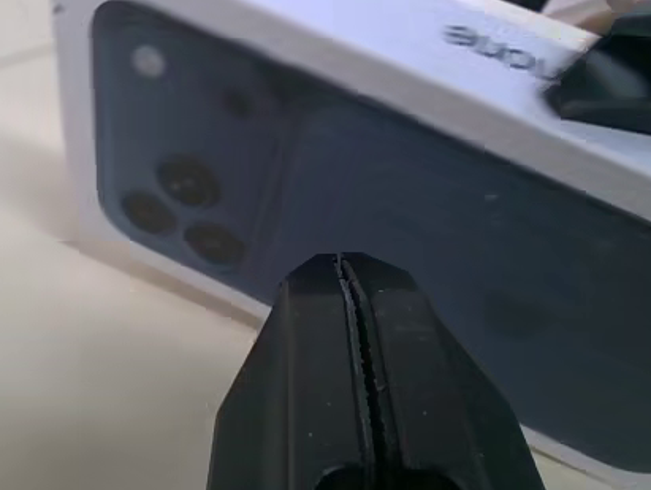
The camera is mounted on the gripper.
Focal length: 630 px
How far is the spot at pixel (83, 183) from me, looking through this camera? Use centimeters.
16.1 centimeters.
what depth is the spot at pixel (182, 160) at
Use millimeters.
138 millimeters.
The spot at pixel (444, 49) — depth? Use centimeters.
10.7 centimeters.
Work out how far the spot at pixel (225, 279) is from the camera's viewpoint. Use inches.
6.5 inches.
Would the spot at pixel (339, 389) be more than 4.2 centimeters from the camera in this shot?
Yes.
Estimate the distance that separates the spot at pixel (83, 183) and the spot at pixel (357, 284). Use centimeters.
10.8 centimeters.
